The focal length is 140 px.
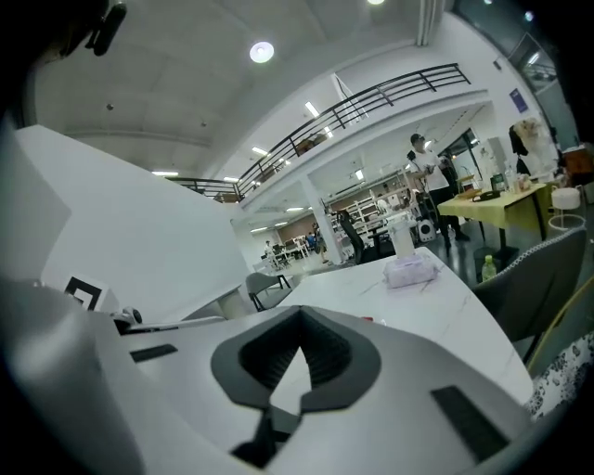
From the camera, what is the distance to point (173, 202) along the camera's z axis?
4.801 feet

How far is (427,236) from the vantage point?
6.890 ft

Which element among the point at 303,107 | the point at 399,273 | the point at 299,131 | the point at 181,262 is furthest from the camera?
the point at 303,107

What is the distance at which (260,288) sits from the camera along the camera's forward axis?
5.800 feet

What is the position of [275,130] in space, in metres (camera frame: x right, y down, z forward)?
(-0.961, -4.217, 4.684)

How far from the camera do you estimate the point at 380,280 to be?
492mm

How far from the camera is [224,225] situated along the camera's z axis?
7.025 feet

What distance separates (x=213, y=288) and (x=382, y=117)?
4252 millimetres

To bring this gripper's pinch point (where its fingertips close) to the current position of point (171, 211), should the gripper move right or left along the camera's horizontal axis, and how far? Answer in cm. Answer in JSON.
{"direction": "left", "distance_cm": 163.5}

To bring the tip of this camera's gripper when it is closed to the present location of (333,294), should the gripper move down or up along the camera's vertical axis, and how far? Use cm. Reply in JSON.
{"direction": "down", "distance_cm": 18.7}

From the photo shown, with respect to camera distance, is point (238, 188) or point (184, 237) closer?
point (184, 237)

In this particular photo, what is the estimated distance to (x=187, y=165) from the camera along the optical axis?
14.793 feet

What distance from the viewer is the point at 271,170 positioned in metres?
4.06

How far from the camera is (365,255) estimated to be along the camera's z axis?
1.74 m

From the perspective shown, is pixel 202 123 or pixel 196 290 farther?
pixel 202 123

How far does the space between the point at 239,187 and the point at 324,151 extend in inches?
133.17

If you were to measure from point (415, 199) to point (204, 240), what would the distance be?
380.7 cm

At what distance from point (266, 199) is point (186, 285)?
3207 mm

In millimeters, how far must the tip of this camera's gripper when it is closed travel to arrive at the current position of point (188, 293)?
1797

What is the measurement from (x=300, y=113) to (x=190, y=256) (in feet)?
18.86

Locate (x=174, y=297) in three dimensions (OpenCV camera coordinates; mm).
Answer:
(-1322, 634, 1111)

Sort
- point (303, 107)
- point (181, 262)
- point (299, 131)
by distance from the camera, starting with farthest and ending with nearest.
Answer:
1. point (303, 107)
2. point (299, 131)
3. point (181, 262)

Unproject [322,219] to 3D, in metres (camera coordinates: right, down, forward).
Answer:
(0.543, -0.422, 3.260)

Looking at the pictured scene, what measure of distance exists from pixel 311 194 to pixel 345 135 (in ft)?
5.06

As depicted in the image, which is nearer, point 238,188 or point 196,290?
point 196,290

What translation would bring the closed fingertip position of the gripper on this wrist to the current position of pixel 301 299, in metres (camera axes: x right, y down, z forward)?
(0.015, 0.242, 0.526)

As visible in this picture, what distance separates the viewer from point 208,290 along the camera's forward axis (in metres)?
1.49
